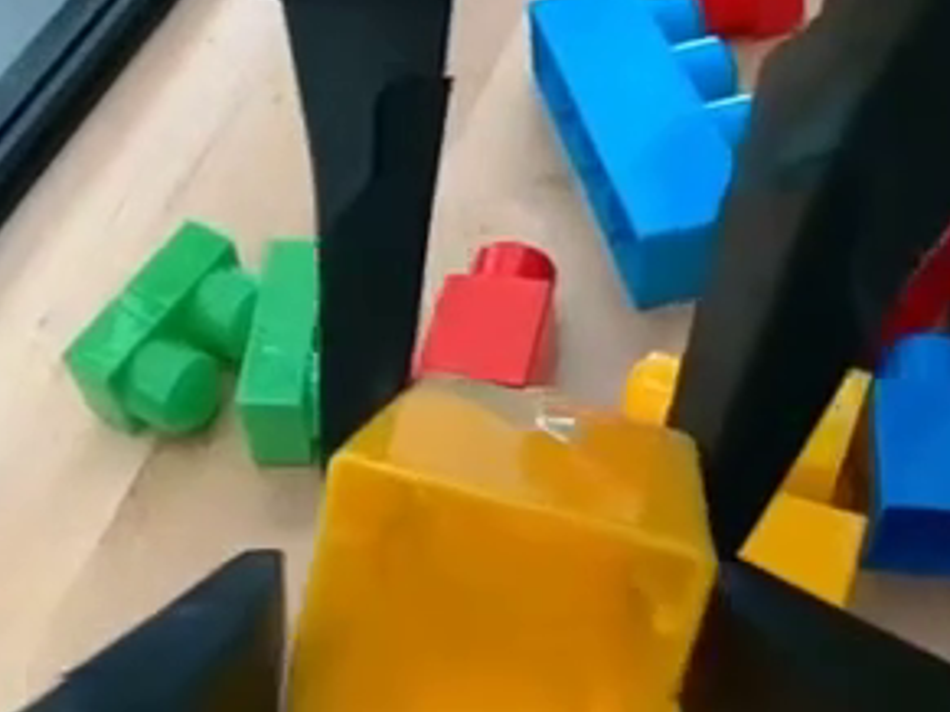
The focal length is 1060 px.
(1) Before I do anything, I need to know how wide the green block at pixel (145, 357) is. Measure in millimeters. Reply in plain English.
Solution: A gripper closing on the green block at pixel (145, 357) needs an opening of about 42 millimeters.
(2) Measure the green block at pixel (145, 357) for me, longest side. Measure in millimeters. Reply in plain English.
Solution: Measured end to end, the green block at pixel (145, 357) is approximately 63 millimeters.
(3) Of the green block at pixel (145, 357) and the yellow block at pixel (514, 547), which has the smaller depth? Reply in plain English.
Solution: Measured from the camera, the closer of the green block at pixel (145, 357) and the yellow block at pixel (514, 547) is the yellow block.
